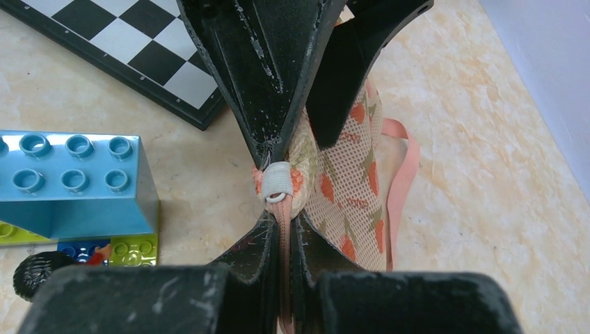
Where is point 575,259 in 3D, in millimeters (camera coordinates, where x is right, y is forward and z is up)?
(349, 370, -112)

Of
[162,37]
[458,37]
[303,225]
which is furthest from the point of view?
[458,37]

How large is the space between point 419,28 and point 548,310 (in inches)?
15.31

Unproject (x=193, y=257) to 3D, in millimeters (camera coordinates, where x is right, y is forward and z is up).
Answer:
(-81, 238, -70)

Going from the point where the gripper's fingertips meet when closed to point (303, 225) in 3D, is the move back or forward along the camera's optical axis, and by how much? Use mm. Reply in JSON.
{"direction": "back", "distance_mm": 39}

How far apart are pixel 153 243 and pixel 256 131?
14.7 cm

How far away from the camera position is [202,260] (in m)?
0.24

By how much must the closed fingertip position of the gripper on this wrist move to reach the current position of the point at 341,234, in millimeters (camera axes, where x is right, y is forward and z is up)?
(38, 74, -28)

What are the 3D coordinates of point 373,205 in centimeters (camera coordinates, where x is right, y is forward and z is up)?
(6.6, 25.3, -3.1)

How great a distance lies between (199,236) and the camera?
245 mm

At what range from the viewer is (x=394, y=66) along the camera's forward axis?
388mm

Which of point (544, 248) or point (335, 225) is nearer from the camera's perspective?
point (335, 225)

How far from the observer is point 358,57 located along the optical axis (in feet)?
0.67

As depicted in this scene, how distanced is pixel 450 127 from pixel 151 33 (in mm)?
354

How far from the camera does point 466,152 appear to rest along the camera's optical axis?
37.5 centimetres

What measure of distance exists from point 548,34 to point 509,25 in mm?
63

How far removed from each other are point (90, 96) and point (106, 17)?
0.07 metres

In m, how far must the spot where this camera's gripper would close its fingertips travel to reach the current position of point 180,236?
0.13

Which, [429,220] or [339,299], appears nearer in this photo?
[339,299]

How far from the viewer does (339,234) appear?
0.22 metres

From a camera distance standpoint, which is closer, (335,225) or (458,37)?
(335,225)

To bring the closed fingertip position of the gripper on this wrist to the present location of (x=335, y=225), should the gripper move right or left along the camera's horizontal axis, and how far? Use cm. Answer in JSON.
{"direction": "right", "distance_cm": 3.3}

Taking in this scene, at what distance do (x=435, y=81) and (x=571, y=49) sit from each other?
22.1cm

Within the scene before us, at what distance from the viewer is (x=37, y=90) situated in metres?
0.24

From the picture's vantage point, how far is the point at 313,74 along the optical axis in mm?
122

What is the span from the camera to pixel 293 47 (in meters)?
0.12

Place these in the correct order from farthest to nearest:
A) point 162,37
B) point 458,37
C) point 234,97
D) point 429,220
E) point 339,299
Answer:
point 458,37 → point 429,220 → point 162,37 → point 234,97 → point 339,299
